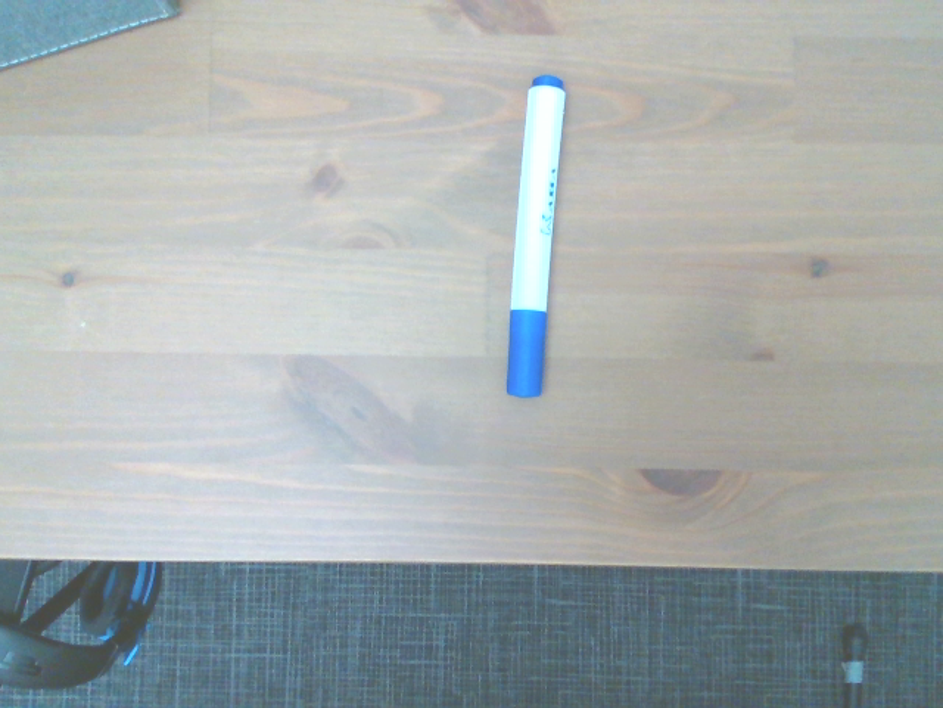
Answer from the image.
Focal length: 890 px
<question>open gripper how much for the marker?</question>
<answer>1.5 centimetres</answer>
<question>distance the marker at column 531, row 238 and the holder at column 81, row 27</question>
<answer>Estimated: 20.4 centimetres.</answer>
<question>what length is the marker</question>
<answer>It's 13.0 centimetres long.</answer>
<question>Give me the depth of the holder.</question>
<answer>Estimated at 37.0 centimetres.</answer>
